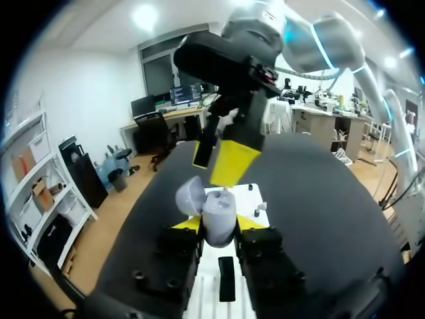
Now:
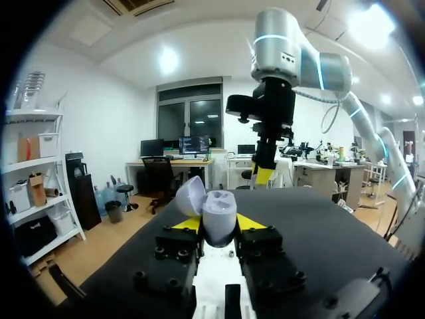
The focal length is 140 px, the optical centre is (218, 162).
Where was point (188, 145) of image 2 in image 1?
[180, 95]
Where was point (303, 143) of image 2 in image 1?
[300, 87]
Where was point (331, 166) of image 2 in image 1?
[331, 113]
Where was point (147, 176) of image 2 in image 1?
[143, 137]
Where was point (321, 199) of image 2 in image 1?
[320, 152]
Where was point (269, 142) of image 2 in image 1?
moved
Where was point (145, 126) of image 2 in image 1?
[132, 86]
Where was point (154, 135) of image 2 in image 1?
[143, 92]
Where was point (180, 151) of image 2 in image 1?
[173, 103]
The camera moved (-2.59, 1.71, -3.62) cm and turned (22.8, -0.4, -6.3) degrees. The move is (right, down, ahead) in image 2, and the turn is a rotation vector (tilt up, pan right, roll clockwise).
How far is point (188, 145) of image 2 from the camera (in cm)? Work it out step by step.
In image 1: (180, 95)
Lens distortion: too large to triangulate
Estimated depth ≈ 249.7 cm
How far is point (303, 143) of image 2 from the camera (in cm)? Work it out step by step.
In image 1: (300, 87)
Lens distortion: too large to triangulate
Estimated depth ≈ 162.1 cm
